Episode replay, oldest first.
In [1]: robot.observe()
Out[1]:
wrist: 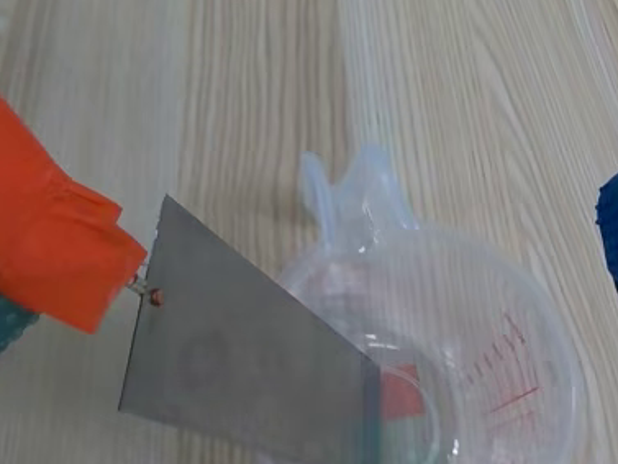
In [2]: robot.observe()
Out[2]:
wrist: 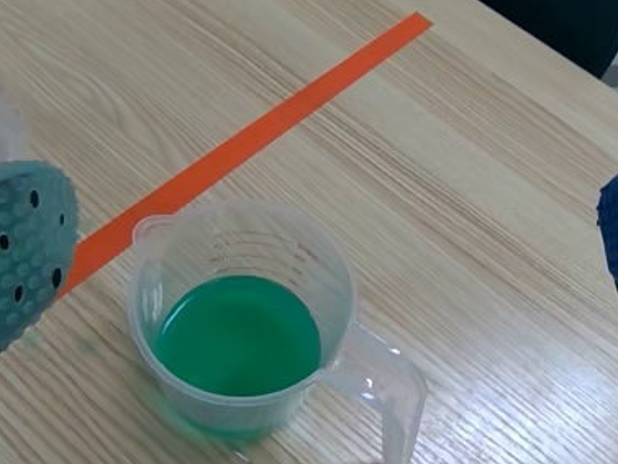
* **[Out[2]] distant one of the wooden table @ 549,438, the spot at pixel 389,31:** spot at pixel 389,31
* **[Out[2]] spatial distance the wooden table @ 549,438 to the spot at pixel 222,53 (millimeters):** 335
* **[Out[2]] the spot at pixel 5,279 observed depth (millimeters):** 101
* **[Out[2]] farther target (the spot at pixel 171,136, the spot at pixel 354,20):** spot at pixel 354,20
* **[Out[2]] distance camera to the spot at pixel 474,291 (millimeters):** 392
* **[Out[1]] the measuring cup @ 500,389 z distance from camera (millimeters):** 260
